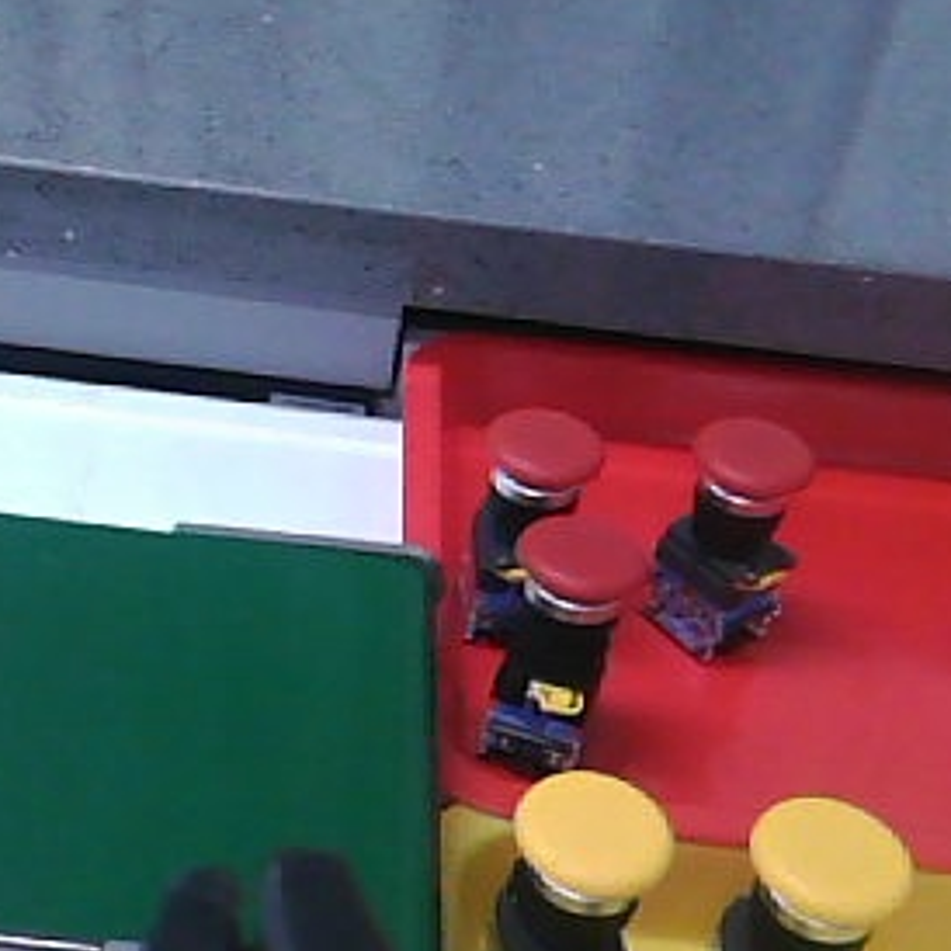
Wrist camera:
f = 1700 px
To put the yellow button at column 595, row 838 at the red button at column 550, row 449, which way in the frame must it move? Pick up or down.
(A) up
(B) down
Answer: A
I need to know whether the yellow button at column 595, row 838 is narrow enough for fingers that open to 0.051 m. Is it?
(A) No
(B) Yes
Answer: B
